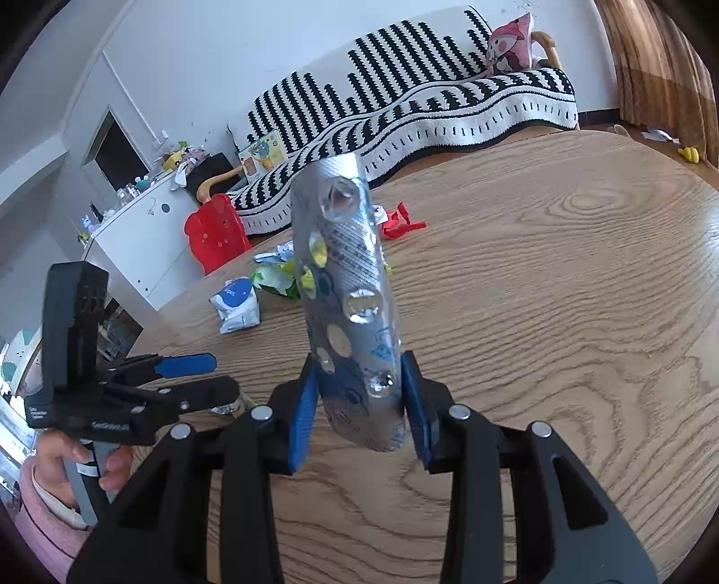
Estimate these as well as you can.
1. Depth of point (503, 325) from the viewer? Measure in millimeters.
Roughly 148 mm from the viewpoint.
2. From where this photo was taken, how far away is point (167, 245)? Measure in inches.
Maybe 51.0 in.
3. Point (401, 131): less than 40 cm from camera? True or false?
false
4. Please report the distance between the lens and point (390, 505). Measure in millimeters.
The camera is 105 mm from point (390, 505).
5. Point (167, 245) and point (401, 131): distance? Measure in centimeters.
Straight line: 137.5 cm.
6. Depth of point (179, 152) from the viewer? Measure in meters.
Its depth is about 1.408 m.
